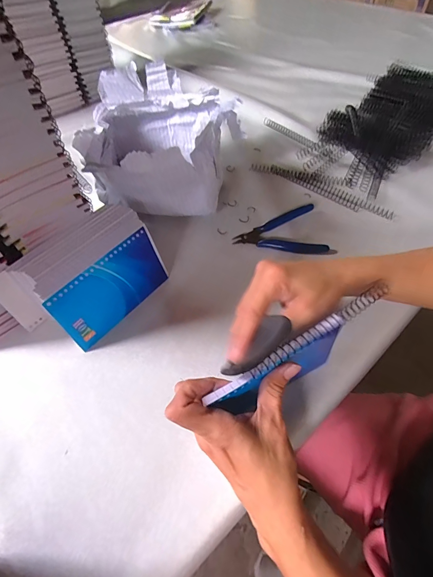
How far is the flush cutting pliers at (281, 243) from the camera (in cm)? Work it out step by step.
Edge pixels: (232, 240), (314, 206)
Real size parallel to the image plane ≈ 12.4 cm
Size in the image = √((314 - 232)² + (240 - 206)²) = 89 px
Focal length ≈ 320 px
Distance = focal length · real size / size in the image = 320 · 12.4 / 89 = 44.6 cm
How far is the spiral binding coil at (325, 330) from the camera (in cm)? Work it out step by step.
Edge pixels: (241, 372), (386, 289)
Real size parallel to the image plane ≈ 13.9 cm
Size in the image = √((386 - 241)² + (372 - 289)²) = 167 px
Distance = focal length · real size / size in the image = 320 · 13.9 / 167 = 26.6 cm
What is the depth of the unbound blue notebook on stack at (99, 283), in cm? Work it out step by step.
Edge pixels: (62, 328), (157, 253)
Real size parallel to the image plane ≈ 13.4 cm
Size in the image = √((157 - 62)² + (328 - 253)²) = 121 px
Distance = focal length · real size / size in the image = 320 · 13.4 / 121 = 35.4 cm
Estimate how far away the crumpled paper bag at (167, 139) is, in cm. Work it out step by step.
Edge pixels: (74, 134), (242, 134)
Real size parallel to the image plane ≈ 24.5 cm
Size in the image = 242 - 74 = 168 px
Distance = focal length · real size / size in the image = 320 · 24.5 / 168 = 46.7 cm
